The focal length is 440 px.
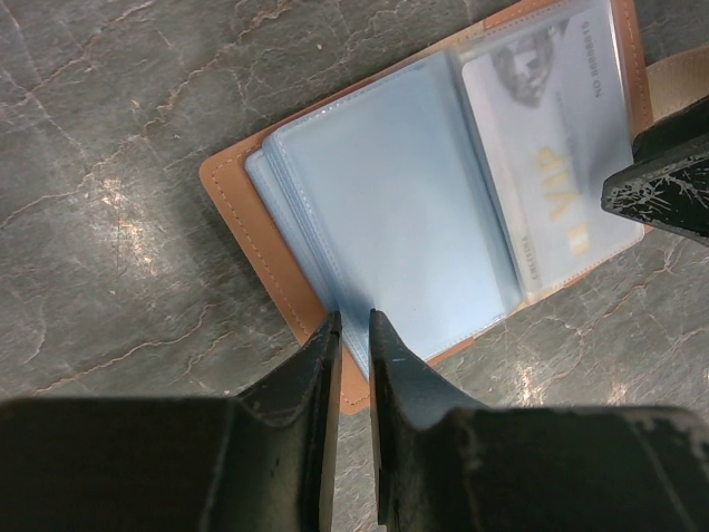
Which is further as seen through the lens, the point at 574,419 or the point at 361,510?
the point at 361,510

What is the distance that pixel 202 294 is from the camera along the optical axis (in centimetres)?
13.9

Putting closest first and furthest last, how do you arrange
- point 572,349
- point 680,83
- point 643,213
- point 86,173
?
point 86,173 < point 643,213 < point 680,83 < point 572,349

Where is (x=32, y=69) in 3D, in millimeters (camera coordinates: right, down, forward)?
(-82, -50, 112)

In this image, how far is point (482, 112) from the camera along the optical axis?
0.14 meters

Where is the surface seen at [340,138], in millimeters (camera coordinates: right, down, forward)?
(-4, -37, 127)

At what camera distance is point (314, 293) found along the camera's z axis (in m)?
0.14

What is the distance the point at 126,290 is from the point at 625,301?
0.20m

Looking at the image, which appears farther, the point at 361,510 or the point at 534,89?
the point at 361,510

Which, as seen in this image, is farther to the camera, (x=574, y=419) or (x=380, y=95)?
(x=380, y=95)

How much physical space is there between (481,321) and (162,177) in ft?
0.39

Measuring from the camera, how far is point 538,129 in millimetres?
148

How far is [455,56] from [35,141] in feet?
0.40

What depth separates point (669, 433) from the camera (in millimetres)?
31

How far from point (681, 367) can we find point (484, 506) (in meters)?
0.25

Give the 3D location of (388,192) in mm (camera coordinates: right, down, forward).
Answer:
(11, -23, 137)

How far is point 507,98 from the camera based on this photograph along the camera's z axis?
0.465 feet

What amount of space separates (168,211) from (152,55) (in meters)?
0.04

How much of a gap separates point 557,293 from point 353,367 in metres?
0.09

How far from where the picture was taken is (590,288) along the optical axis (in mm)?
186

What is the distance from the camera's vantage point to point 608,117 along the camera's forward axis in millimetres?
154

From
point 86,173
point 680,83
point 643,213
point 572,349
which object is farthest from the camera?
point 572,349

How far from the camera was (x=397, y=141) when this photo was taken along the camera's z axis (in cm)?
13.3
